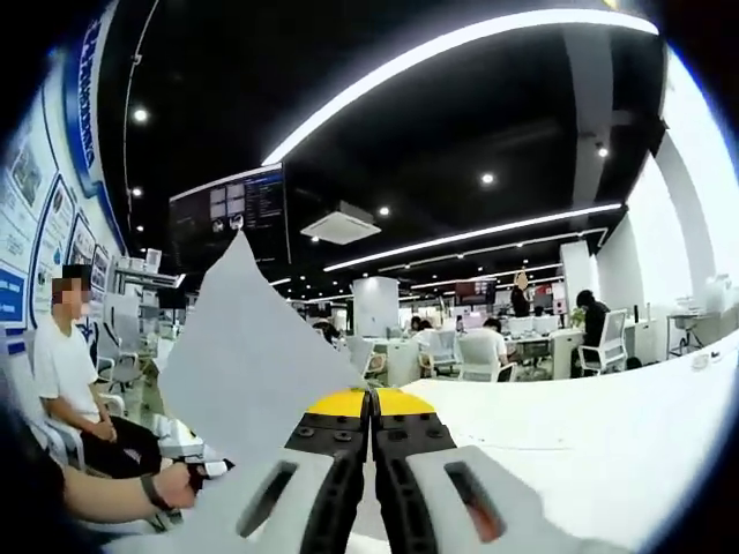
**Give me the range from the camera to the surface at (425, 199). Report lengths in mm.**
3408mm

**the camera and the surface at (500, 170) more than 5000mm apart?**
No

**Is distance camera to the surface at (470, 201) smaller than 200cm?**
No

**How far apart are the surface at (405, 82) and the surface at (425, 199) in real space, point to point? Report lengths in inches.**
77.8in

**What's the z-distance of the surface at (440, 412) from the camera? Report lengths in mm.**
691mm

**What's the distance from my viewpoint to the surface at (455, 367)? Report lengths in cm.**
356.1cm

